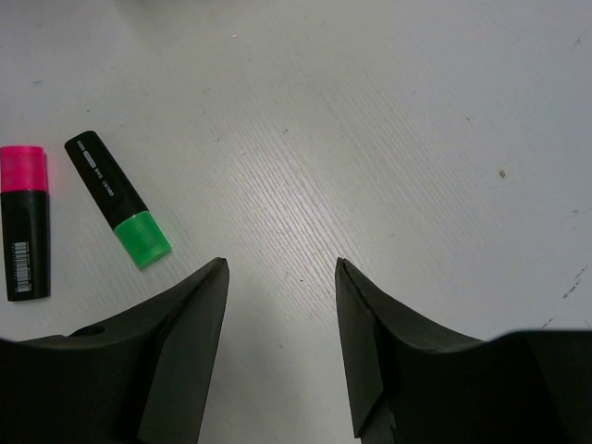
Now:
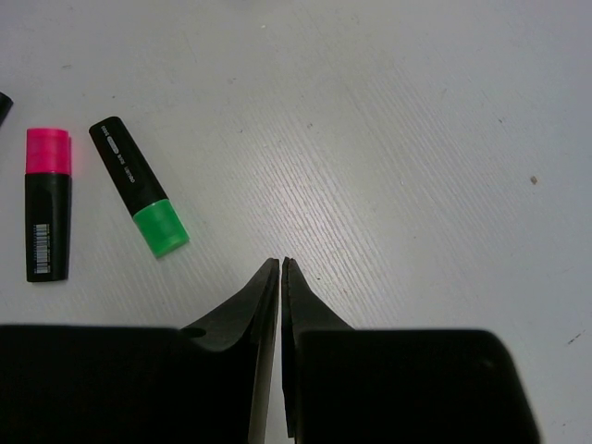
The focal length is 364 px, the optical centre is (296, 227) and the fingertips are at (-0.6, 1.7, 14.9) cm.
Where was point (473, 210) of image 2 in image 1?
[446, 206]
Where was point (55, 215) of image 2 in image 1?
[34, 232]
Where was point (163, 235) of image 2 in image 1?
[145, 246]
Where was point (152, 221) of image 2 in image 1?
[133, 233]
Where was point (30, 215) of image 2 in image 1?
[7, 234]
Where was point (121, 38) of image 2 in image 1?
[92, 52]
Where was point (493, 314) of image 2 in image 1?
[471, 304]
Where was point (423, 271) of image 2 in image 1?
[402, 267]
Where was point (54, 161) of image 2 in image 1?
[30, 178]
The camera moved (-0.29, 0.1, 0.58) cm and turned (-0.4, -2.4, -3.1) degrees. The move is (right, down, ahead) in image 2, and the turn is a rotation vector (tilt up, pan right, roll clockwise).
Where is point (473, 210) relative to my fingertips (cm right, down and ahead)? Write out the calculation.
Same point in image 1: (446, 206)
Lens distortion: small
With the camera's turn undone = (446, 206) rotated by (0.4, 2.4, 3.1) degrees = (465, 212)
Parallax in x = 465 − 473 = -8 px, too small to triangulate
Depth by eye ≈ 28.3 cm
Right of the camera = (x − centre x) × depth / focal length = (473 − 296) × 28.3 / 364 = 13.8 cm
Down from the camera = (y − centre y) × depth / focal length = (210 − 227) × 28.3 / 364 = -1.3 cm
From the fingertips = (right, down, depth) − fingertips = (13.8, -1.3, 28.3) − (-0.6, 1.7, 14.9) = (14.4, -3.0, 13.4) cm
Would the fingertips close on that exact spot? no
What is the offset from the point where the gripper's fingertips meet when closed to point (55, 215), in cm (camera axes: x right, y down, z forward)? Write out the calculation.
Same point in image 1: (34, 232)
Lens distortion: small
With the camera's turn undone = (34, 232) rotated by (0.4, 2.4, 3.1) degrees = (57, 216)
Parallax in x = 57 − 55 = 2 px, too small to triangulate
Depth by eye ≈ 24.0 cm
Right of the camera ≈ -16.1 cm
Down from the camera ≈ -0.8 cm
From the fingertips = (right, down, depth) − fingertips = (-16.1, -0.8, 24.0) − (-0.6, 1.7, 14.9) = (-15.5, -2.5, 9.1) cm
Would the fingertips close on that exact spot? no
